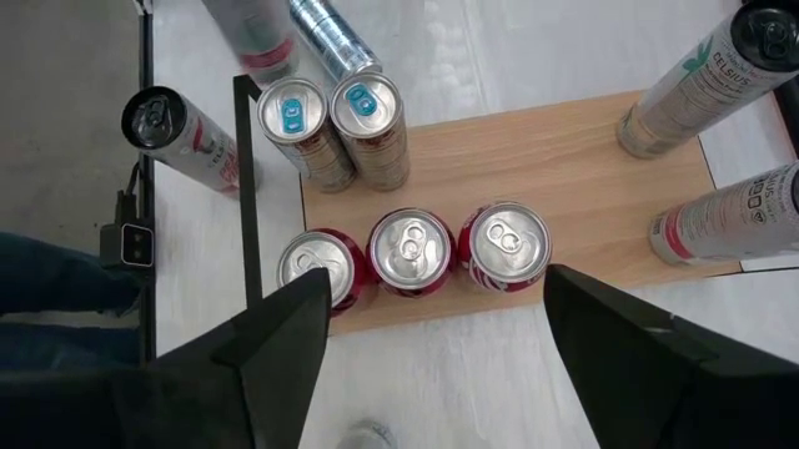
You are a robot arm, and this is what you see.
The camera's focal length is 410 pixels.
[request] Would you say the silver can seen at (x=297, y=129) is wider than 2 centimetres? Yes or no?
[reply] Yes
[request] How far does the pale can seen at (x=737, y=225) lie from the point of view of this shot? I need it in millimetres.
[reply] Depth: 274 millimetres.
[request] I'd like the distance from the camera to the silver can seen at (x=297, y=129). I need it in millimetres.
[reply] Somewhere near 286 millimetres.
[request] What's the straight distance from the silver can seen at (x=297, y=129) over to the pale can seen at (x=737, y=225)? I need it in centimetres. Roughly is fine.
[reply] 31 centimetres
